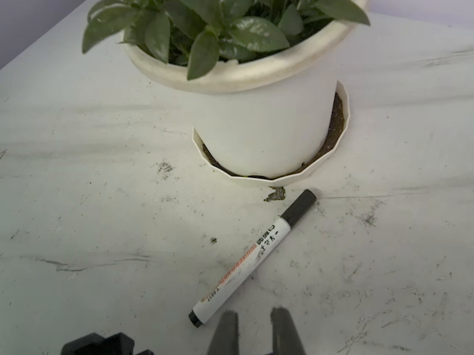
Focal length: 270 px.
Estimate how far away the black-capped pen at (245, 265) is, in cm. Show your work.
True span ≈ 13.7 cm
Opposite edges: (192, 322), (313, 193)
Span in the image = √((313 - 192)² + (322 - 193)²) = 177 px
Depth = focal length × true span / span in the image = 270 × 13.7 / 177 = 20.9 cm
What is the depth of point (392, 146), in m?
0.263
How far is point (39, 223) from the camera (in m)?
0.292
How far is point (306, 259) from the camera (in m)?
0.226
